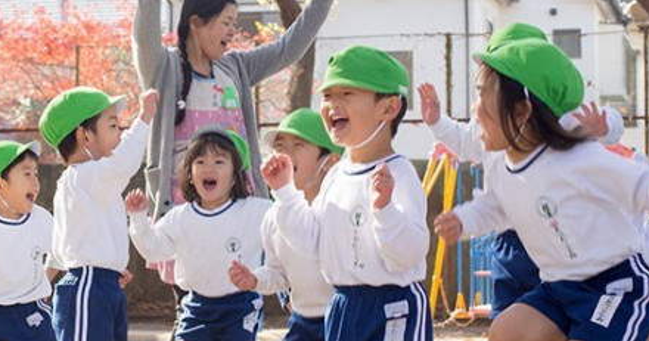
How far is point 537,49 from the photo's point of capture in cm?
488

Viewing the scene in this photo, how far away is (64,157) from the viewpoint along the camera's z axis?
6.06m

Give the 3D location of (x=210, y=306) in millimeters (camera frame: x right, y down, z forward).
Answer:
(-506, 600, 6368)

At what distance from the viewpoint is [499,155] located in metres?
5.07

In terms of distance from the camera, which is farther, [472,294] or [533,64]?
[472,294]

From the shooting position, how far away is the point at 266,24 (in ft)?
106

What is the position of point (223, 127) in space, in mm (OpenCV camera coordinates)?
(-483, -204, 6899)

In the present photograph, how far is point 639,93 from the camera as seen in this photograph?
136 feet

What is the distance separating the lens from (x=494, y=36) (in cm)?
637

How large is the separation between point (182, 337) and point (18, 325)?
719 millimetres

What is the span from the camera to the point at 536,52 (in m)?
4.87

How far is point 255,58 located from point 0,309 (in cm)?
191

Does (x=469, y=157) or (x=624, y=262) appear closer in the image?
(x=624, y=262)

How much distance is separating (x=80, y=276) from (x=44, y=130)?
0.66m

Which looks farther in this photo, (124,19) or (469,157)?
(124,19)

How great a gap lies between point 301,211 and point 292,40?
2475mm

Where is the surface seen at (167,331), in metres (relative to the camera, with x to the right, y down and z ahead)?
(-1.80, 1.85, 16.52)

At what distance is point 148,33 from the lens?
6740 mm

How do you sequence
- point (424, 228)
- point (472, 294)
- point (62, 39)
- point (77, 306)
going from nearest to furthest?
point (424, 228), point (77, 306), point (472, 294), point (62, 39)

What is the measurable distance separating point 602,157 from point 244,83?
2843mm

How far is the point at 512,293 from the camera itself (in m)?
6.07

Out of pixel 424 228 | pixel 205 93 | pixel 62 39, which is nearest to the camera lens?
pixel 424 228

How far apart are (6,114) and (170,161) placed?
1126 inches
